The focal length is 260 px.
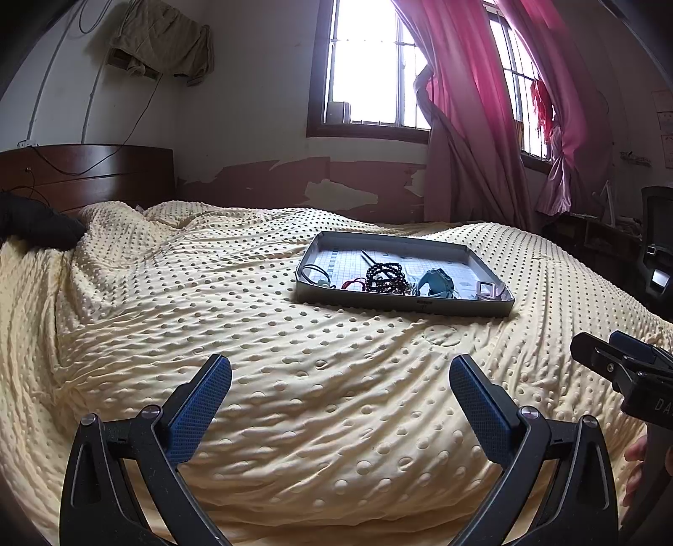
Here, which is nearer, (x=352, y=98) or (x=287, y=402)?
(x=287, y=402)

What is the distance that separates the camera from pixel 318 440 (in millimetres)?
168

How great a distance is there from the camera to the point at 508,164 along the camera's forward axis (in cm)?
97.1

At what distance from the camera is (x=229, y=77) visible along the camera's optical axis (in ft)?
3.533

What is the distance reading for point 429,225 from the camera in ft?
3.669

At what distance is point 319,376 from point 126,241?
0.606 metres

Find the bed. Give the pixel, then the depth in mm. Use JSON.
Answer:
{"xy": [253, 336], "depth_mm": 253}

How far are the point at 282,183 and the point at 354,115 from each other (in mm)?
565

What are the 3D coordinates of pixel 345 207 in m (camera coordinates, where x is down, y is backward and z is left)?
(-0.390, -1.298, -0.037)

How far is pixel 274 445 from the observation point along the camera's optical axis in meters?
0.160

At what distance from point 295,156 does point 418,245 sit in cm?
97.9

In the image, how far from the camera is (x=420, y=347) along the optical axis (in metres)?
0.279

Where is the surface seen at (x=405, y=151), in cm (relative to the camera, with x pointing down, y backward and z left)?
(-67.2, -116.9, -34.6)

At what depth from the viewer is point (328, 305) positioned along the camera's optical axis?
350mm

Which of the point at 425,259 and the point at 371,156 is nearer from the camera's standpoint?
the point at 425,259

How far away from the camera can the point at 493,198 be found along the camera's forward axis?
1.103 m

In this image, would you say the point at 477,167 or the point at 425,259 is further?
the point at 477,167

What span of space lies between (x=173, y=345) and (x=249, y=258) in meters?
0.270
